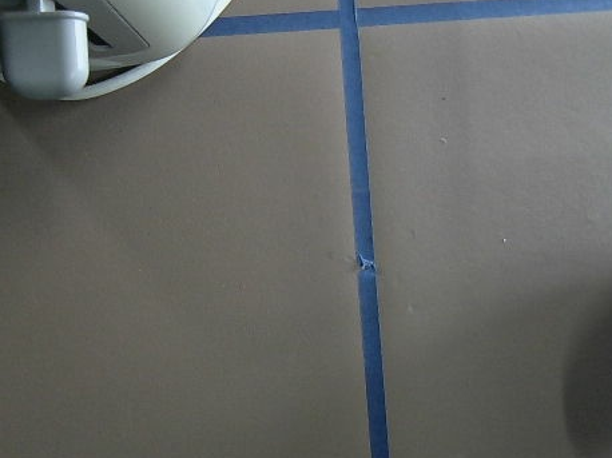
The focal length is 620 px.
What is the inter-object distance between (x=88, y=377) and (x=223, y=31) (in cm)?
20.0

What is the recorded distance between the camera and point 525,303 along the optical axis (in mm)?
344

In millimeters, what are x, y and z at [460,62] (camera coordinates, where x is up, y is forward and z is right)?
(91, 335, 84)

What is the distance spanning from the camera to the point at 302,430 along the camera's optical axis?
0.345 metres

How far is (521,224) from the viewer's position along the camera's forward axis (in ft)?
1.120

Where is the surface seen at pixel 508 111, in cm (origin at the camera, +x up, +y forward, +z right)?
(6.4, 33.8, 11.1)

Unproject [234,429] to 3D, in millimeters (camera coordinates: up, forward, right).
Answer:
(-109, 343, -39)

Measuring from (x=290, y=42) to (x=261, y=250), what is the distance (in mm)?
114

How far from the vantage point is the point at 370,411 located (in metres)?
0.345

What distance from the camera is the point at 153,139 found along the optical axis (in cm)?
33.3

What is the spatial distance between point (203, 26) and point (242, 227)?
10.6 cm

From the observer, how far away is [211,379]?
0.342 metres

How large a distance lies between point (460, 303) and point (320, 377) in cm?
8.7

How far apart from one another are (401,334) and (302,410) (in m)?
0.068

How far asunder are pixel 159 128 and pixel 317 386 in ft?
0.539

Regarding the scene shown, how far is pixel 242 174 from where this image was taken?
0.336 m

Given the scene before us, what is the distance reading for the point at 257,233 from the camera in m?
0.338

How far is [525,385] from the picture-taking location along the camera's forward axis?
34.7 cm
